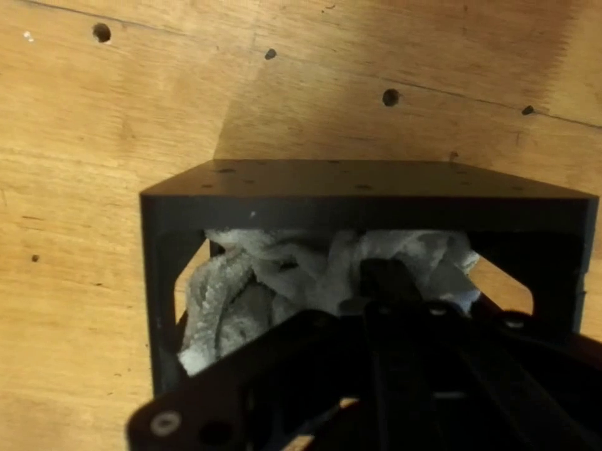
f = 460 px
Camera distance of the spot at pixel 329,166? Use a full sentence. In this image, the depth of the spot at pixel 329,166 is roughly 21.8 centimetres.
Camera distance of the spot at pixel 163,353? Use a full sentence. In this image, the depth of the spot at pixel 163,353 is roughly 14.4 centimetres.
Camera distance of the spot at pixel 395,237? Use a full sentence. In this image, the depth of the spot at pixel 395,237 is roughly 17.3 centimetres.
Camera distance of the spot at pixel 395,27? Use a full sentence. In this image, the depth of the spot at pixel 395,27 is roughly 24.8 centimetres.
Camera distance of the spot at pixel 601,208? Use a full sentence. In this image, the depth of the spot at pixel 601,208 is roughly 27.1 centimetres.
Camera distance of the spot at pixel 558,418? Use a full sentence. In this image, the depth of the spot at pixel 558,418 is roughly 7.8 centimetres.
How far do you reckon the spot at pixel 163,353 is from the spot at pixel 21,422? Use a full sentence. The actual distance between the spot at pixel 163,353 and the spot at pixel 21,422 is close to 22.2 centimetres.
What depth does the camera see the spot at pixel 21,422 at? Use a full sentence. From where the picture was taken, the spot at pixel 21,422 is about 29.5 centimetres away.
